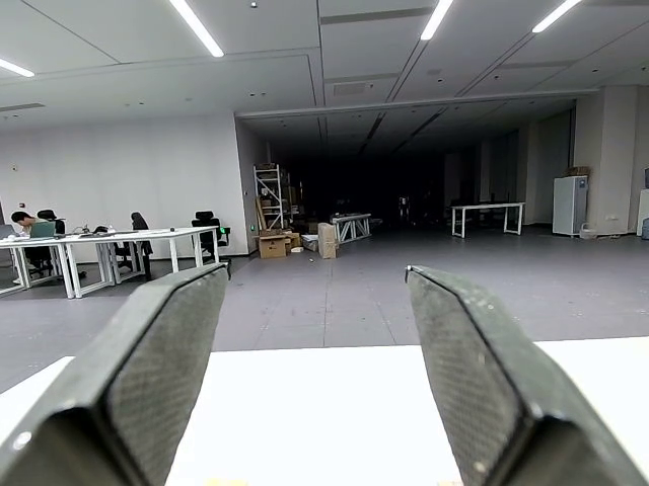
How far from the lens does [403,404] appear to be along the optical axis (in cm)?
34.3

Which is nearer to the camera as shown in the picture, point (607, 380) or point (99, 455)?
point (99, 455)

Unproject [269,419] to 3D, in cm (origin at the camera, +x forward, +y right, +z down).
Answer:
(33.2, -6.1, 17.3)

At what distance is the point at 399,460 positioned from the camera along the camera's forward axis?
271 millimetres

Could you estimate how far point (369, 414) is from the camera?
1.082 ft

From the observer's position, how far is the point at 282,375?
414 mm

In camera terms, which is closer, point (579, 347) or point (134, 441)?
point (134, 441)

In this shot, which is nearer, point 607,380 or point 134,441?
point 134,441

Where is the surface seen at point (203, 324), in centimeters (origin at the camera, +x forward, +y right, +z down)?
(8.3, -3.3, 1.8)

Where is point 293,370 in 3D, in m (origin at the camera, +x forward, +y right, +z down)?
(0.427, -0.044, 0.154)

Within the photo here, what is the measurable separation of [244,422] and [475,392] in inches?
12.99

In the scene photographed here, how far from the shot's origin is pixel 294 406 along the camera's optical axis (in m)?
0.351

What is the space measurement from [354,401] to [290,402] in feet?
0.244

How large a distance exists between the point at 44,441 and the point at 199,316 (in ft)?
0.133

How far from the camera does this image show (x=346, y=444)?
0.957ft

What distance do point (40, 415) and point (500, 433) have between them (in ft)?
0.233

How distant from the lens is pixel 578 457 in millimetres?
42

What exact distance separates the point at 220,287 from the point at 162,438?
4.3 cm

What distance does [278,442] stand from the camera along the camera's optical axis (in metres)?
0.300

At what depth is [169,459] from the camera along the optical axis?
0.217 ft

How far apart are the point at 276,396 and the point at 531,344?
1.190 feet
